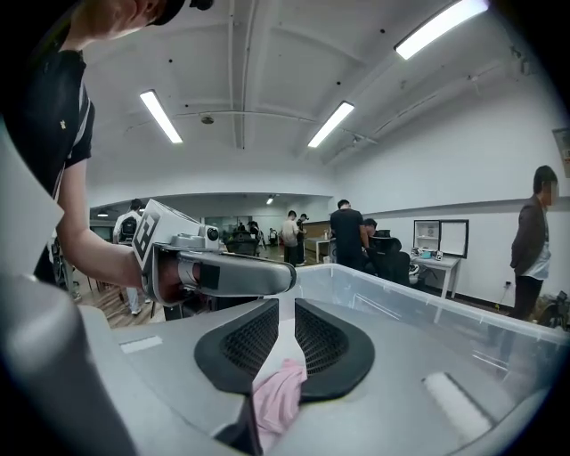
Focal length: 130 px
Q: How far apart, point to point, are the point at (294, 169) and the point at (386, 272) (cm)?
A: 329 cm
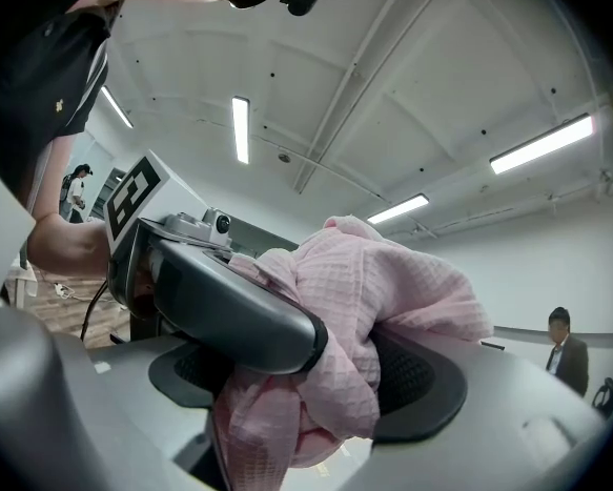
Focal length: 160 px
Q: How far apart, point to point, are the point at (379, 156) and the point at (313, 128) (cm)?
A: 110 cm
